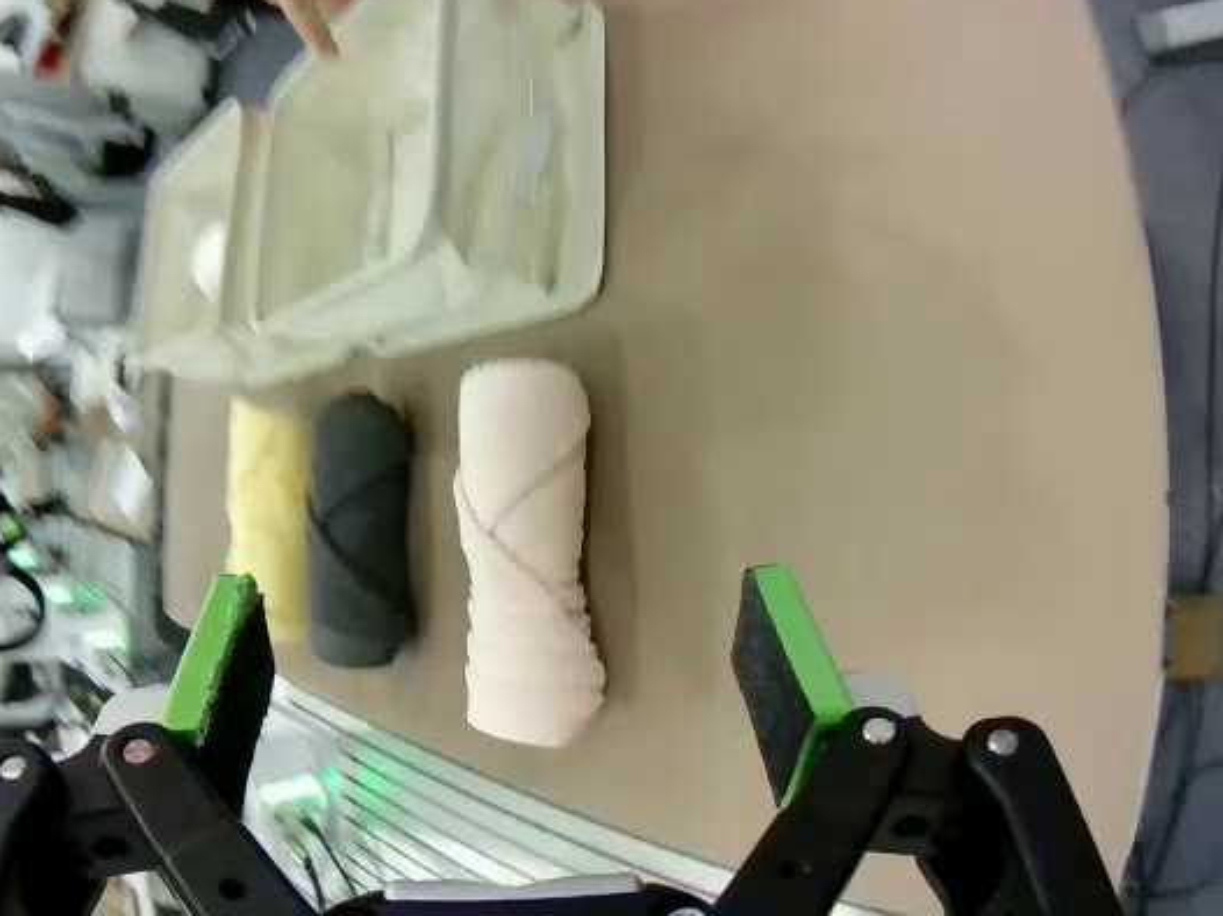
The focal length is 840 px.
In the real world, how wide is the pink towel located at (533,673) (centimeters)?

6.5 cm

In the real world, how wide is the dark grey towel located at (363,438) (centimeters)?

7.4 cm

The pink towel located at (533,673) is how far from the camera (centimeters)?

44.4 cm

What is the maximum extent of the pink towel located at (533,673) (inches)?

8.6 in

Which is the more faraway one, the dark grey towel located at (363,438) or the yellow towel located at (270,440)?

the yellow towel

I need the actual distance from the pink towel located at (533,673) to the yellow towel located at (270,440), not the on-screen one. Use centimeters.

39.2 cm

